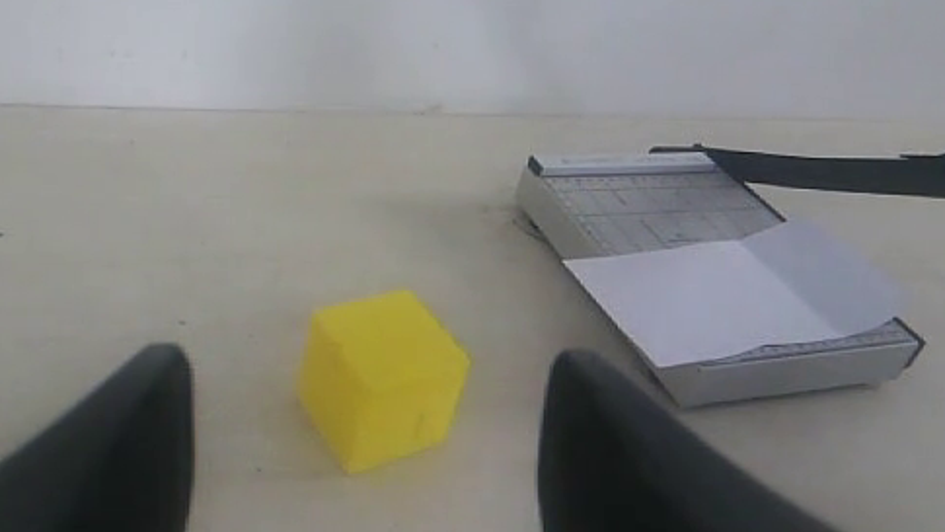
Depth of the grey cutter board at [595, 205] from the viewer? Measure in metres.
0.678 metres
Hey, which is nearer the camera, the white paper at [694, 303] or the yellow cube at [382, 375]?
The yellow cube
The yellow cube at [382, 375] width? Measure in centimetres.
8.8 centimetres
